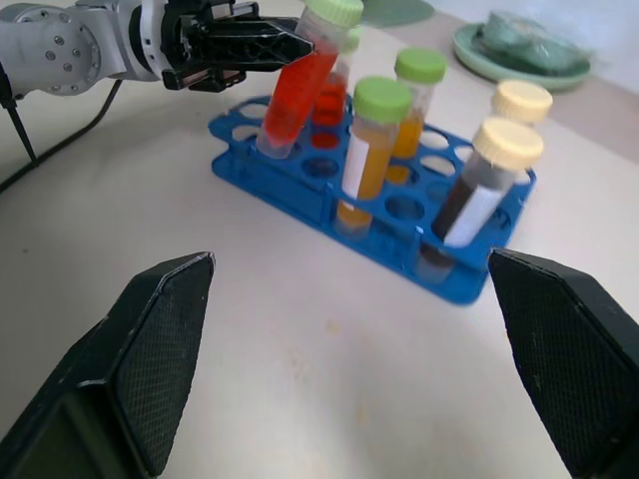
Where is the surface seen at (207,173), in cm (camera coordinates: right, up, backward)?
(-9.6, 5.6, -34.7)

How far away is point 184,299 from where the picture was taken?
0.08 meters

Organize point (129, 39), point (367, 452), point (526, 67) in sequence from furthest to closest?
point (526, 67)
point (129, 39)
point (367, 452)

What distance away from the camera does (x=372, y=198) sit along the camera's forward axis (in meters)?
0.28

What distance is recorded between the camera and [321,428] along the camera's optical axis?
210 millimetres

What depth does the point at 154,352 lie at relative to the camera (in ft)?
0.22

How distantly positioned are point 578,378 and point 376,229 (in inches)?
9.34

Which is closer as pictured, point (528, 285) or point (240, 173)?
point (528, 285)

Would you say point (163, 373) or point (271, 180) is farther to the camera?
point (271, 180)

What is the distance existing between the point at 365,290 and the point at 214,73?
18.8 cm

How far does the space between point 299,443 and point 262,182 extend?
19.2cm

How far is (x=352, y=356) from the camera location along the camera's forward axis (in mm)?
241

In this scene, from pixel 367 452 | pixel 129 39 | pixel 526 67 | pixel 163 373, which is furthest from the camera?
pixel 526 67

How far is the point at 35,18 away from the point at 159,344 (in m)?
0.29

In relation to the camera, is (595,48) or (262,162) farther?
(595,48)

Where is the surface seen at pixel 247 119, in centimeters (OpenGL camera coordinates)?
(-5.8, 9.9, -33.1)

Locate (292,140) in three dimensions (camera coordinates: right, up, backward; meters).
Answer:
(-0.018, 0.073, -0.298)

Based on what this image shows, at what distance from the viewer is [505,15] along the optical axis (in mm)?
538

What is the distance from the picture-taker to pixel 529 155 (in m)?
0.20

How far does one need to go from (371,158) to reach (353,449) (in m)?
0.17

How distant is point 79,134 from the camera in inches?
14.13

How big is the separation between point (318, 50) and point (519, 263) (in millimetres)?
209

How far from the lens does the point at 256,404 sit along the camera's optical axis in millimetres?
215
